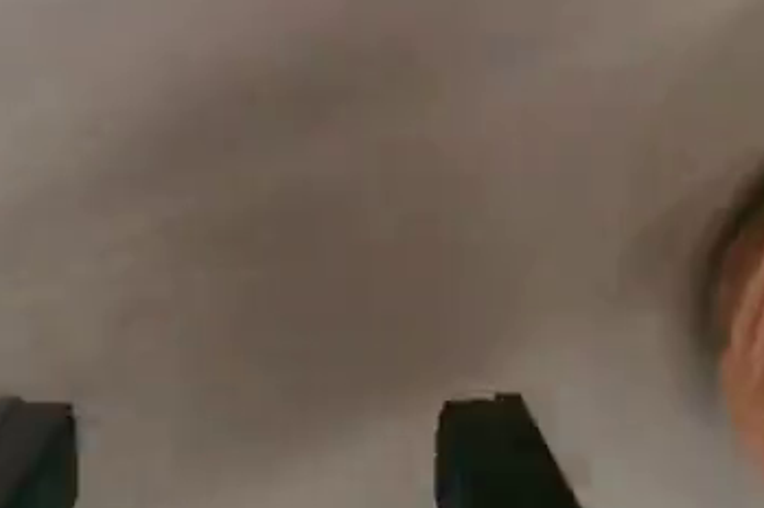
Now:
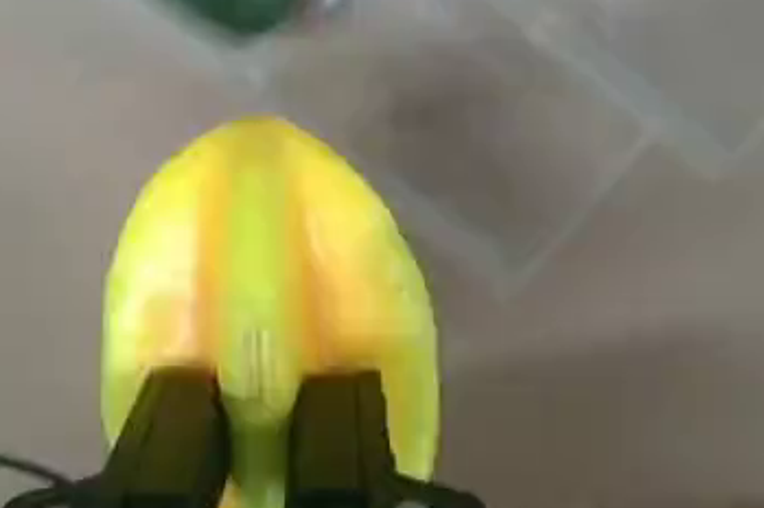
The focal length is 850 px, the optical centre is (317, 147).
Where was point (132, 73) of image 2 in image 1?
out of view
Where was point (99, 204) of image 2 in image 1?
out of view
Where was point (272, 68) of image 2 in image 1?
out of view
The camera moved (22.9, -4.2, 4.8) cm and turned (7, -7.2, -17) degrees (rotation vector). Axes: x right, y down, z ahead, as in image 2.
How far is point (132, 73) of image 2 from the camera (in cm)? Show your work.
Match in image 1: out of view, so can't triangulate
Depth ≈ 34.7 cm
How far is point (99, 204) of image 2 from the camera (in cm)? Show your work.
Match in image 1: out of view, so can't triangulate
Depth ≈ 36.0 cm
